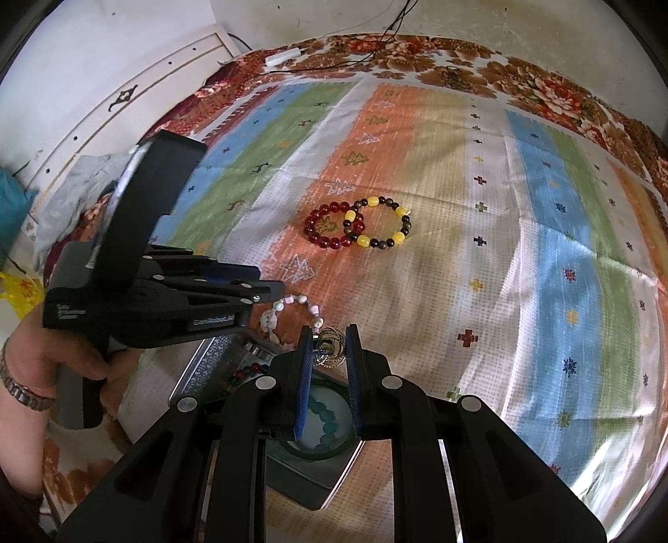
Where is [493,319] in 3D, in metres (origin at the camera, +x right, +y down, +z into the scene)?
(0.159, 0.045, 0.216)

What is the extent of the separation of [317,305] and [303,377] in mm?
174

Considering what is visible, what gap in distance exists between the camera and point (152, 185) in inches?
3.47

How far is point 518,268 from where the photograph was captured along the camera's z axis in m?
0.23

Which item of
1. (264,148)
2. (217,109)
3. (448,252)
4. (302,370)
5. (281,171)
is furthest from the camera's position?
(217,109)

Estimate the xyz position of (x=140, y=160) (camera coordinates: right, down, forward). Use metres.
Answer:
(-0.083, -0.049, 0.079)

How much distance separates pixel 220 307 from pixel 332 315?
14.2cm

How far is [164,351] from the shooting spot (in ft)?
0.80

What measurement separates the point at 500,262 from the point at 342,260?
18.0 cm

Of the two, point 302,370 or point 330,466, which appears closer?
point 302,370

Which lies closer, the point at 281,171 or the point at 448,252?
the point at 448,252

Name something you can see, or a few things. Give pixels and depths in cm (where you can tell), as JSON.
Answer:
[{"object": "floral bedspread", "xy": [522, 84]}, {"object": "yellow-and-dark bead bracelet", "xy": [379, 222]}, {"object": "open jewelry box", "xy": [317, 476], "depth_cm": 16.9}, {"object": "teal bead bracelet", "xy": [330, 422]}, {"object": "pastel bead bracelet", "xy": [292, 313]}, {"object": "red bead bracelet", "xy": [330, 226]}]

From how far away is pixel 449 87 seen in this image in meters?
0.48

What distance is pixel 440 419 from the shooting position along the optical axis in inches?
2.51

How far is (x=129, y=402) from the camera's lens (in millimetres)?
213

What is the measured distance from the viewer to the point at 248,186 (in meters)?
0.37

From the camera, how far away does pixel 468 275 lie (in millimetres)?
245

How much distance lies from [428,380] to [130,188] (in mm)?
246
